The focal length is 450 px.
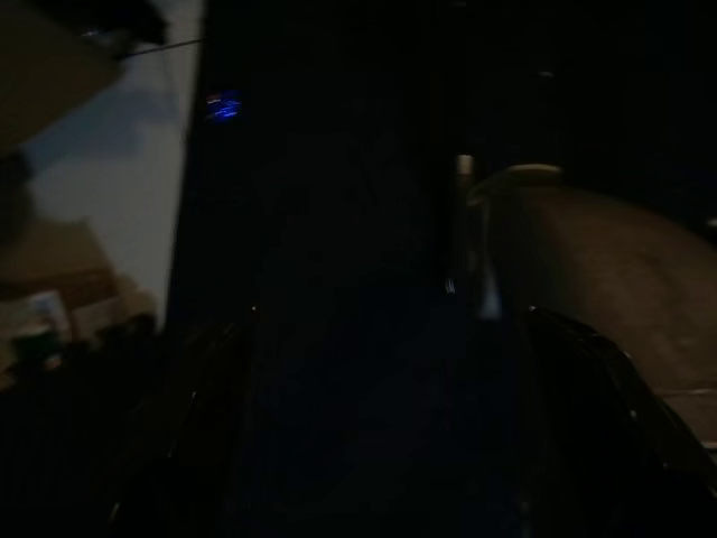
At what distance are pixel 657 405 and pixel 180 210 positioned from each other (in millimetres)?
702

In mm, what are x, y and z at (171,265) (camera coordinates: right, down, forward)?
(-297, -11, 702)

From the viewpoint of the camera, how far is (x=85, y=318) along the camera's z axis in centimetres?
62.6

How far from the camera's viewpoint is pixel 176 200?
26.80 inches

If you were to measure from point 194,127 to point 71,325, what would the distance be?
0.324 meters

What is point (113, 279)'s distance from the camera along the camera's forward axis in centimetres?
70.8

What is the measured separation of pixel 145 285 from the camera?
2.336ft

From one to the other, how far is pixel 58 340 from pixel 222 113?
0.379m

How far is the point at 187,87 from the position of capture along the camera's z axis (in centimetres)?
64.2

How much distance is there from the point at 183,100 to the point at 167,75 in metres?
0.040

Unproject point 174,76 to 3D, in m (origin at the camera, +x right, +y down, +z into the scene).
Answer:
(-0.269, -0.282, 0.640)

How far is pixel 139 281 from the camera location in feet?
2.344

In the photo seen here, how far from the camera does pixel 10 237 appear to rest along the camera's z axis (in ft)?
2.451

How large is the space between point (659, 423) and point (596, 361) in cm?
1.4

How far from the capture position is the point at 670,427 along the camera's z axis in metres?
0.066

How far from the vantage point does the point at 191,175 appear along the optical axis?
2.197 ft

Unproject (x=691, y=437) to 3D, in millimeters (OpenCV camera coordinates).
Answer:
(50, 25, 67)

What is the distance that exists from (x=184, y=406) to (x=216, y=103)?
0.650 m
